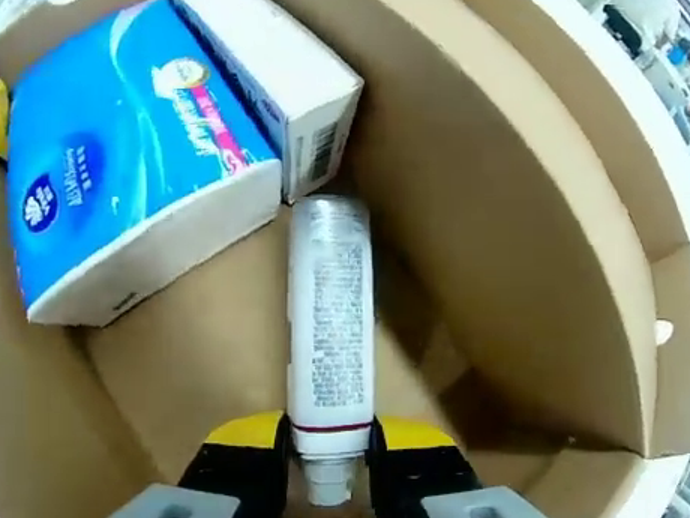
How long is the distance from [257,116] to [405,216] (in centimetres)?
6.5

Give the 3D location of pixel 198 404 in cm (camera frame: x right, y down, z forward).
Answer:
(-6.0, 6.1, 11.2)

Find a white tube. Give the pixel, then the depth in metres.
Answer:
(327, 314), 0.100 metres

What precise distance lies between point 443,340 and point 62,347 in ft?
0.552

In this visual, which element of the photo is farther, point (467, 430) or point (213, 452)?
point (467, 430)

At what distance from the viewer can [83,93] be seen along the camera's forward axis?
7.3cm

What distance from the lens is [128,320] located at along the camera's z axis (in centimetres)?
11.3

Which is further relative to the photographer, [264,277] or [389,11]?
[264,277]

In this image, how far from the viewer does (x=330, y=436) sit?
0.093 m

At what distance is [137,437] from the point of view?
3.93 inches

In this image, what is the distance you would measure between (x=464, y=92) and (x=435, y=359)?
0.111 metres

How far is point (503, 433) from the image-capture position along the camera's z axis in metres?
0.123

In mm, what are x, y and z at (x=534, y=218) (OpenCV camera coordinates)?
(47, -11, 68)

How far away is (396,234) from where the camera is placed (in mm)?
133

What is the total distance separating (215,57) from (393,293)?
12.1cm

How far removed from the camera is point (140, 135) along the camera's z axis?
2.87 inches

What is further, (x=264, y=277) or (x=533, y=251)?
(x=264, y=277)

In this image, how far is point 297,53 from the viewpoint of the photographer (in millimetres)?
84

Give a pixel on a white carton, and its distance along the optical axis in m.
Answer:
(269, 66), 0.081 m
